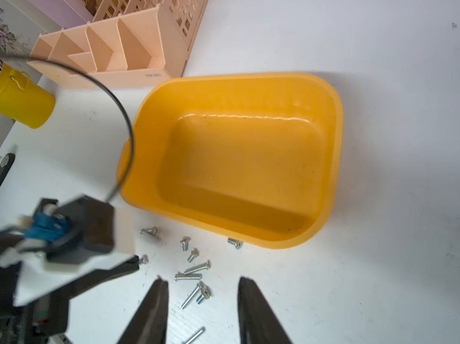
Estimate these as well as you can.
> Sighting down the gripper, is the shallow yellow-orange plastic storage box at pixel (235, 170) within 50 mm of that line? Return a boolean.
false
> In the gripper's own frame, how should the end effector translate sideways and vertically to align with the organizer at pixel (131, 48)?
left by 114 mm, up by 62 mm
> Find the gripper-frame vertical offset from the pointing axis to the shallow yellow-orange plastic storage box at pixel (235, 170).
down by 60 mm
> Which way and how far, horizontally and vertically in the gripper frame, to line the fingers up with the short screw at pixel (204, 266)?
right by 8 mm, down by 141 mm
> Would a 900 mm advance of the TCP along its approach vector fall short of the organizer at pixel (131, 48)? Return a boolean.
false
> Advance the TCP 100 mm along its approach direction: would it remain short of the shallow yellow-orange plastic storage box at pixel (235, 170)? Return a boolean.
true
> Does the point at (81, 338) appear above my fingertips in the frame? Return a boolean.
false
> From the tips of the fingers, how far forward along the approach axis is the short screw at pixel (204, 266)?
132 mm
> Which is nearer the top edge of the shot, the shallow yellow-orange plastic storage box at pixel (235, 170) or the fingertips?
the shallow yellow-orange plastic storage box at pixel (235, 170)
